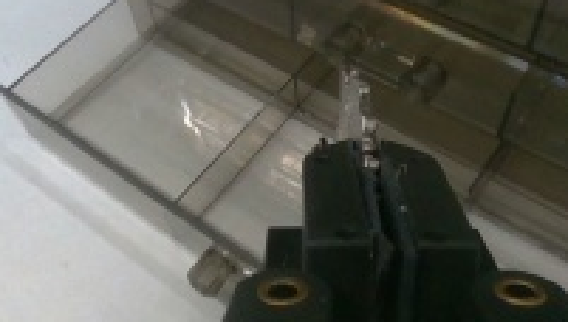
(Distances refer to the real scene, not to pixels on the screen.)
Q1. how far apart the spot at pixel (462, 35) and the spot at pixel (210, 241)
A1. 3.4 inches

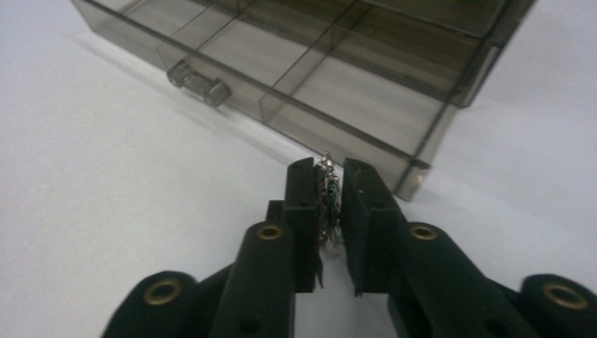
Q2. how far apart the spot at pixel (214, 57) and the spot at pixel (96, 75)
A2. 2.8 inches

